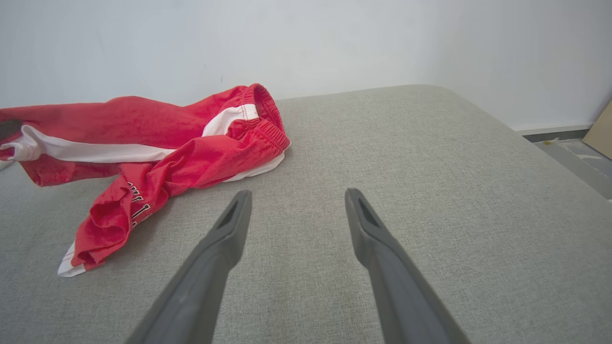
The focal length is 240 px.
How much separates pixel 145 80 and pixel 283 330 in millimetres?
695

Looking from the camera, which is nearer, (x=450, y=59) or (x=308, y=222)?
(x=308, y=222)

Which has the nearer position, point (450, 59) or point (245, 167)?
point (245, 167)

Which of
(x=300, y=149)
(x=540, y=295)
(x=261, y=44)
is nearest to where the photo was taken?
(x=540, y=295)

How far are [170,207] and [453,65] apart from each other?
2.509ft

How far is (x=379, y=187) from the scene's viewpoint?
0.845 feet

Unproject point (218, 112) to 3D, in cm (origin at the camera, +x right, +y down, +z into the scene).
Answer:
(-11.1, -7.4, 30.1)

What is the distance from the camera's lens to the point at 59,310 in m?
0.19

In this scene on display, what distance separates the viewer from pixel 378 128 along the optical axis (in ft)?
1.12

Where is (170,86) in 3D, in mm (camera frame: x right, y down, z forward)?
(-360, -226, 624)

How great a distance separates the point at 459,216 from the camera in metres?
0.23

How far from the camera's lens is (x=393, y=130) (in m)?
0.34

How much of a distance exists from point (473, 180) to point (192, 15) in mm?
641

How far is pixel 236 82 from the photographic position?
633mm

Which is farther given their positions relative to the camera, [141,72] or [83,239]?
[141,72]

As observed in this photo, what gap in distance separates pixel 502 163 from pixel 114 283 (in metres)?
0.43

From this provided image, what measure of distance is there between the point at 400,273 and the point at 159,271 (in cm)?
21.8

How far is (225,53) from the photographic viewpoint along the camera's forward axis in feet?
1.93

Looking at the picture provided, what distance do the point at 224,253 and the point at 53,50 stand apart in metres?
0.82

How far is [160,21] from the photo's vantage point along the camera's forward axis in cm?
53.3

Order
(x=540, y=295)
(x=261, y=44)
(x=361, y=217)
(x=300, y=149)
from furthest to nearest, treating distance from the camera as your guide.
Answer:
(x=261, y=44), (x=300, y=149), (x=540, y=295), (x=361, y=217)

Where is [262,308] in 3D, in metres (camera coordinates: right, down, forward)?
(-0.033, 0.108, 0.182)

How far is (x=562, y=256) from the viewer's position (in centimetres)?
19.1
